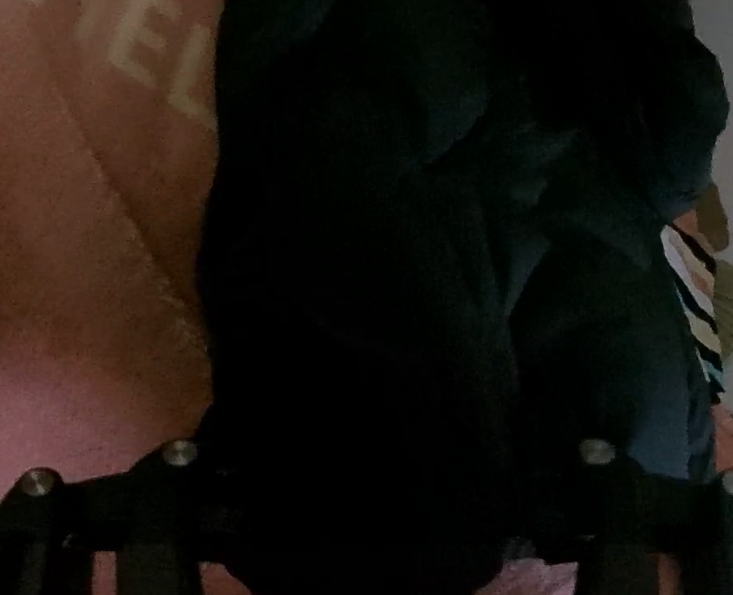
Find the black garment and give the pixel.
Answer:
(396,208)

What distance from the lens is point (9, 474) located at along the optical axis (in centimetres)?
8.6

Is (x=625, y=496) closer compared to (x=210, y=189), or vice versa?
(x=625, y=496)

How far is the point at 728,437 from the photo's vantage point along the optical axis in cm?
59.0

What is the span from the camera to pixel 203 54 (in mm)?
119

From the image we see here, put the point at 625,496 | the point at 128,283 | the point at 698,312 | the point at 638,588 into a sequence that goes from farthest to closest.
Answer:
the point at 698,312 > the point at 128,283 > the point at 625,496 > the point at 638,588

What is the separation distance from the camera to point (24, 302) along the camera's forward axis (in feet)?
0.290

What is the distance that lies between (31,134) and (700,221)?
4.431 feet

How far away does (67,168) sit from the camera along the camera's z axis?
0.311ft

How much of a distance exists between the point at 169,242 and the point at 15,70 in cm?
5.7

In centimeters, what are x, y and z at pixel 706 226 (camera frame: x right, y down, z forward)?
(85.7, -15.2, 104.4)

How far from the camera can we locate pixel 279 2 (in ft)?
0.388

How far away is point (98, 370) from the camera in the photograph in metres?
0.099

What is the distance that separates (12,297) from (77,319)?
16 millimetres

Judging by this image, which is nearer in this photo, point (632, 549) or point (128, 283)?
point (632, 549)

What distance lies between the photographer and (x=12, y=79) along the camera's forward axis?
0.277 feet

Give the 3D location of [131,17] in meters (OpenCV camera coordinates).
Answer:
(-0.063, -0.070, 0.105)
